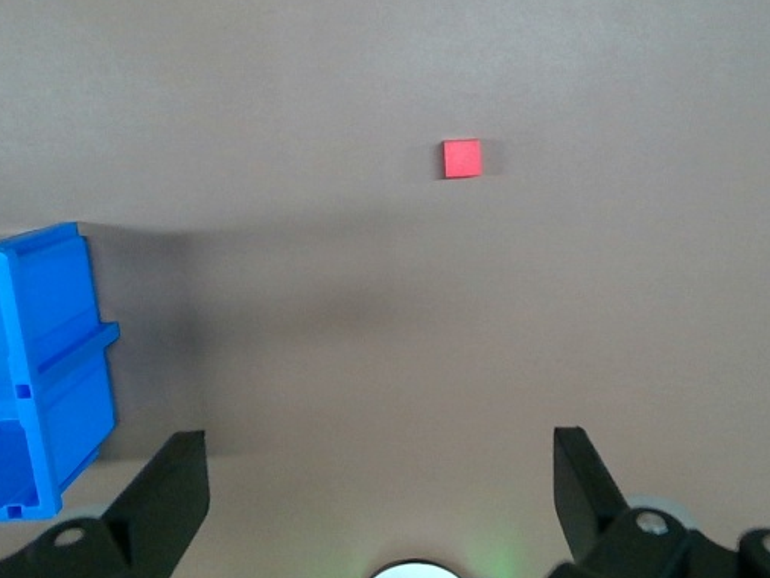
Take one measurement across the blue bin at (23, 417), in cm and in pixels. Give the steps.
Actual span ~ 25.4 cm
Opposite edges: (24, 235), (24, 517)
Span in the image = 517 - 235 = 282 px
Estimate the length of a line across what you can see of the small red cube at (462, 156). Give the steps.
Actual span ~ 3.6 cm
Opposite edges: (461, 141), (464, 177)
Span in the image = sqrt((464 - 461)**2 + (177 - 141)**2) = 36 px
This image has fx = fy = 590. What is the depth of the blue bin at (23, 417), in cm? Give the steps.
Depth = focal length * actual span / span in the image = 590 * 25.4 / 282 = 53.1 cm
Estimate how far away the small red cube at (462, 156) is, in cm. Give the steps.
Depth = focal length * actual span / span in the image = 590 * 3.6 / 36 = 59.0 cm
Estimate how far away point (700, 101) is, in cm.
60.1
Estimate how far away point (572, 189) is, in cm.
61.9
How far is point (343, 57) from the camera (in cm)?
59.6
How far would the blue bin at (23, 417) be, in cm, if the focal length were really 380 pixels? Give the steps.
Depth = focal length * actual span / span in the image = 380 * 25.4 / 282 = 34.2 cm
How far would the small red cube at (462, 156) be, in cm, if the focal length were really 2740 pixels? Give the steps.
Depth = focal length * actual span / span in the image = 2740 * 3.6 / 36 = 274.0 cm
